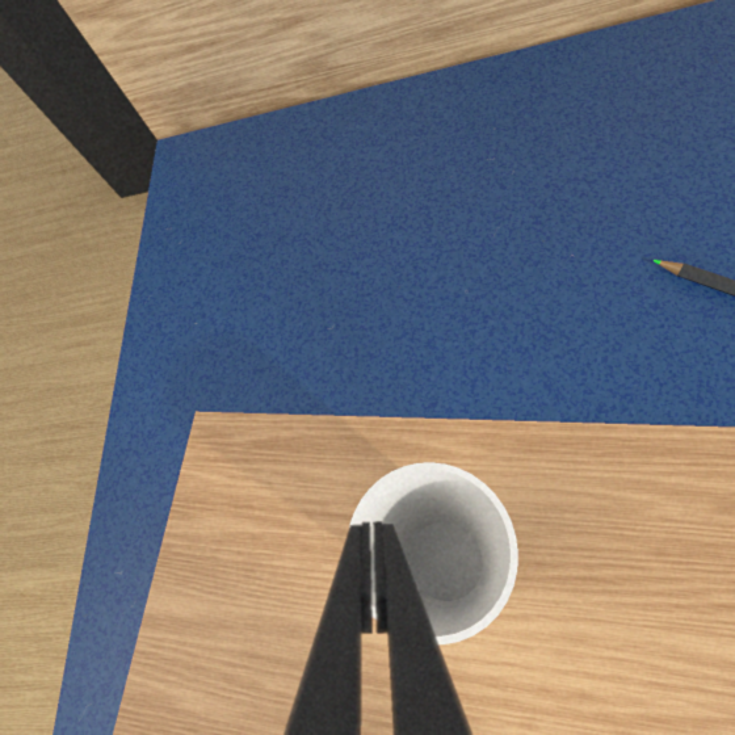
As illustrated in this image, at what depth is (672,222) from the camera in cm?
38.1

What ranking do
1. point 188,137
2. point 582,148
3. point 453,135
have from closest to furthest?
point 582,148 → point 453,135 → point 188,137

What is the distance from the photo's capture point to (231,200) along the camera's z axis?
49.9cm

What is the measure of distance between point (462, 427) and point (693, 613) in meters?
0.169

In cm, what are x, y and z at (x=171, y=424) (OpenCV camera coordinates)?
(-16.5, 4.8, 40.1)

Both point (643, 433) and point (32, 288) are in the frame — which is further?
point (32, 288)

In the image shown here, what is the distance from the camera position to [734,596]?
27.3cm

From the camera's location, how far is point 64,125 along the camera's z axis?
1.349m

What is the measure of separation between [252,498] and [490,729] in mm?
208

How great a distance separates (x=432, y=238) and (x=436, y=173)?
7.6 centimetres

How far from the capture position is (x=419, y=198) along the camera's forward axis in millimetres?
447

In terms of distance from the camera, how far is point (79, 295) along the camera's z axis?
4.762 feet

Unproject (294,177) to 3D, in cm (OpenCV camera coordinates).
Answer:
(-7.5, -19.6, 49.4)

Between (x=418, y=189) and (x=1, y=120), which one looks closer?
(x=418, y=189)

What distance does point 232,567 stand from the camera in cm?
34.0

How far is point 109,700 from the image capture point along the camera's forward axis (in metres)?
0.321

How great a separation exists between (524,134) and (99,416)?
3.990 ft

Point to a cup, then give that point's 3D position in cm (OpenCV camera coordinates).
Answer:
[448,544], at (5.3, 11.5, 31.3)
